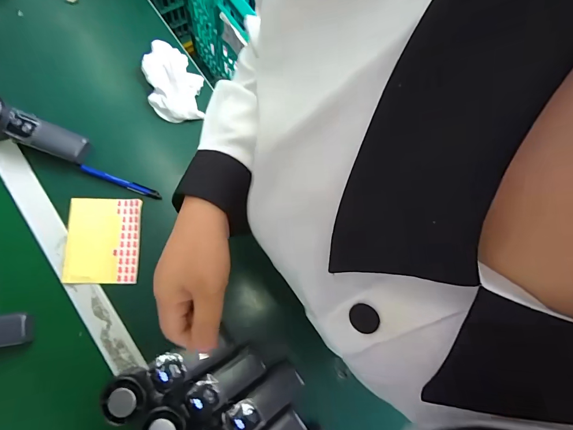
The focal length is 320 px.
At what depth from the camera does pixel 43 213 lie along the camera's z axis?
0.430 meters

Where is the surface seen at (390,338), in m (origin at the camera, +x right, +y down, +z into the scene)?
(0.061, 0.074, 0.202)

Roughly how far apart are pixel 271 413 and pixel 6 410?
0.468 meters

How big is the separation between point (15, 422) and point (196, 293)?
21.11 inches

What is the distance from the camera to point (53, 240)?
16.84 inches

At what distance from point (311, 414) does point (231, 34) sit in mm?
643

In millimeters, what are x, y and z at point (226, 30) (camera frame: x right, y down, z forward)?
(-118, -352, 609)

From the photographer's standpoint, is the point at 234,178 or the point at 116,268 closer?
the point at 234,178

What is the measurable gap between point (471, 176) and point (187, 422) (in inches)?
15.81

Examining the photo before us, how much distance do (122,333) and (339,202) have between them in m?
0.381

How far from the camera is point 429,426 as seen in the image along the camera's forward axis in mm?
211

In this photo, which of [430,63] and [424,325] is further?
[424,325]

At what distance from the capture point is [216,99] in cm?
29.9

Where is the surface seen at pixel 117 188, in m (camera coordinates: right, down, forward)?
(-0.250, -0.040, 0.452)

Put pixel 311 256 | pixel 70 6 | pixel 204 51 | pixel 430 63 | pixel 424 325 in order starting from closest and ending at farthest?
pixel 430 63
pixel 424 325
pixel 311 256
pixel 70 6
pixel 204 51

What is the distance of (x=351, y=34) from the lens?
0.154 meters

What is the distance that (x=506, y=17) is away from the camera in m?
0.122

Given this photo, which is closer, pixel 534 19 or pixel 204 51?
pixel 534 19

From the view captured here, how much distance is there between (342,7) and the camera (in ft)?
0.488

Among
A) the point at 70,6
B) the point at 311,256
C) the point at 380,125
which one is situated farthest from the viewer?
the point at 70,6

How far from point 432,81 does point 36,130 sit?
50.9cm

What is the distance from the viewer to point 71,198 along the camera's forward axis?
440 millimetres

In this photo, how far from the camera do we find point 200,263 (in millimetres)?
240
